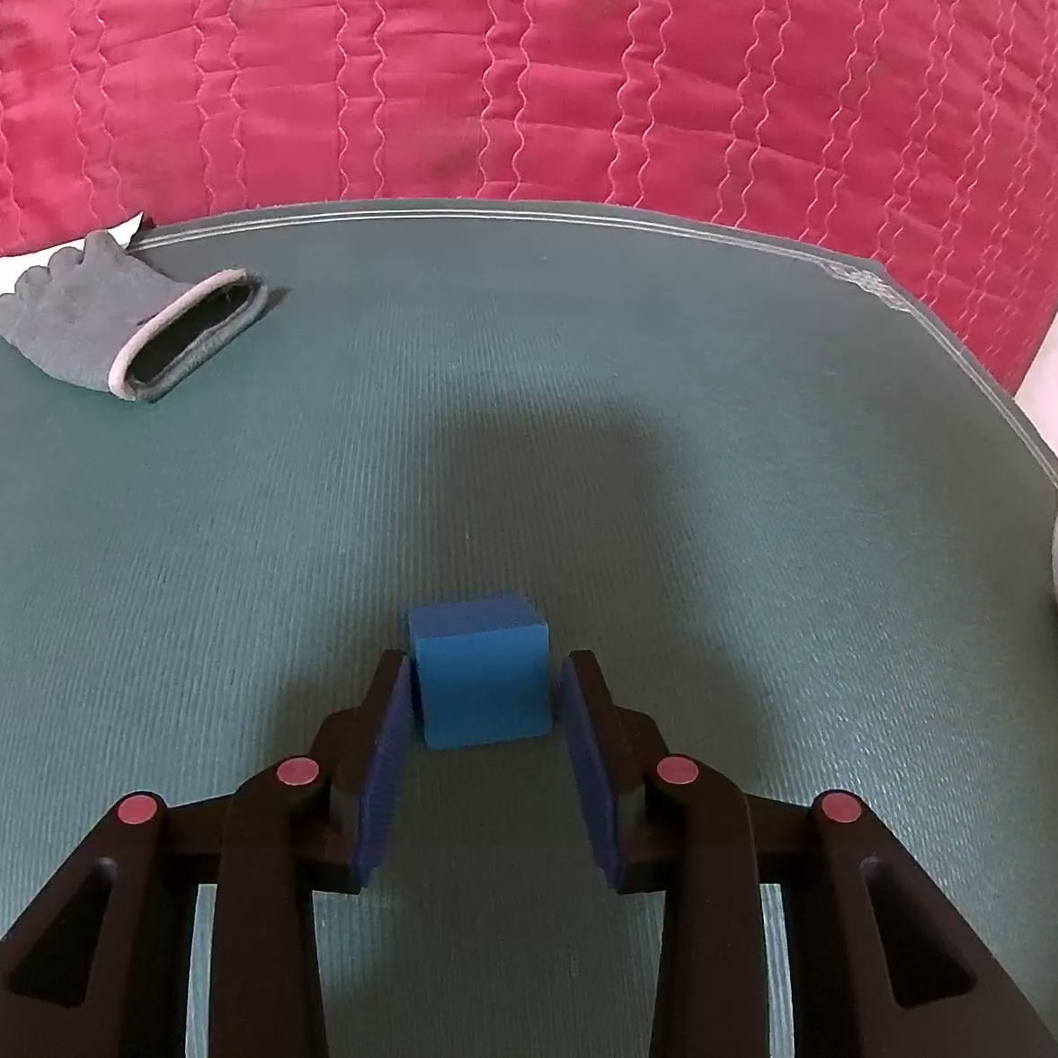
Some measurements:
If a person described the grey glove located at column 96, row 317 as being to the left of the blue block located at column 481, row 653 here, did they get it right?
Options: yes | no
yes
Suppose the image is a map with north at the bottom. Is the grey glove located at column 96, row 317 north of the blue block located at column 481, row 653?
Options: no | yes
no
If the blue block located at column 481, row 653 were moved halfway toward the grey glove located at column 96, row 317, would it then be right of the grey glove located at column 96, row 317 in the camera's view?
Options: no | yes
yes
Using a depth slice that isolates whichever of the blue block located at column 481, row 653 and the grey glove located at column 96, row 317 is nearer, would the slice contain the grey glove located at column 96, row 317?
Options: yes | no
no
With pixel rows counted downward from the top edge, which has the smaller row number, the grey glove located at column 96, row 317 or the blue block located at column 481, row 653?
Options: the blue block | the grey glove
the grey glove
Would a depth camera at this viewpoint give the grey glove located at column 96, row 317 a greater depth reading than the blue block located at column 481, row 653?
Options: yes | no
yes
